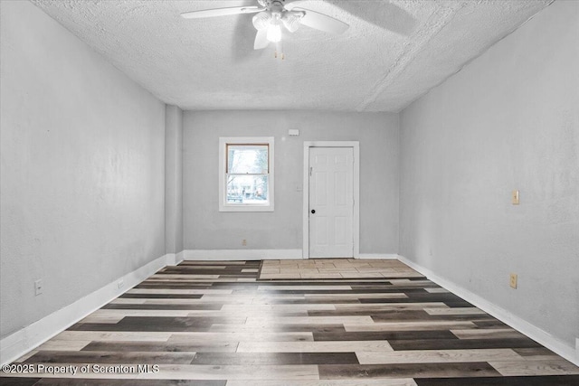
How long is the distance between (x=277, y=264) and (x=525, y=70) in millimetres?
4235

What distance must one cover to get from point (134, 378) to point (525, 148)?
3.46 meters

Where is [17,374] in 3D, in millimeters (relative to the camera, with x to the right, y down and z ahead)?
(-1758, 1176, 2260)

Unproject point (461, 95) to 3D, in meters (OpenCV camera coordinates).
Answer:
(1.99, -1.13, 4.03)

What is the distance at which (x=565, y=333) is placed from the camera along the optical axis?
2.50 m

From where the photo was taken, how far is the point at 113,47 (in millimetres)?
3523

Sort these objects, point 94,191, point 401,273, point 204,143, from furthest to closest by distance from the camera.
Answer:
1. point 204,143
2. point 401,273
3. point 94,191

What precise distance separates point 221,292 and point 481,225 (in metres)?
2.97

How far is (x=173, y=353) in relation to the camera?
256 centimetres

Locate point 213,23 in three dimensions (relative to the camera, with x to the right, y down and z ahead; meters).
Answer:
(-0.67, -1.47, 3.04)

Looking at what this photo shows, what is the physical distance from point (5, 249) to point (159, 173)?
3.15m

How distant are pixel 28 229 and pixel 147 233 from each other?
2.30 m

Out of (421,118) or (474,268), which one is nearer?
(474,268)

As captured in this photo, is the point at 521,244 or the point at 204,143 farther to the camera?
the point at 204,143

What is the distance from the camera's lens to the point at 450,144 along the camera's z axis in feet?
14.1

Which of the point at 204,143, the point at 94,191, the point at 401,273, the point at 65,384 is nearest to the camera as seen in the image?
the point at 65,384

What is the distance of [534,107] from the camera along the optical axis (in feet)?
9.37

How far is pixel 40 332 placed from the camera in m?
2.74

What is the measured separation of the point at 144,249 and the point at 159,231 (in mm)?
662

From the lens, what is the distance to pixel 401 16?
2.91 m

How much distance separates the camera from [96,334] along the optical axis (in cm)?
292

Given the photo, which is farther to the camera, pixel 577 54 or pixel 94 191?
pixel 94 191

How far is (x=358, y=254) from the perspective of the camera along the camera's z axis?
6277 mm
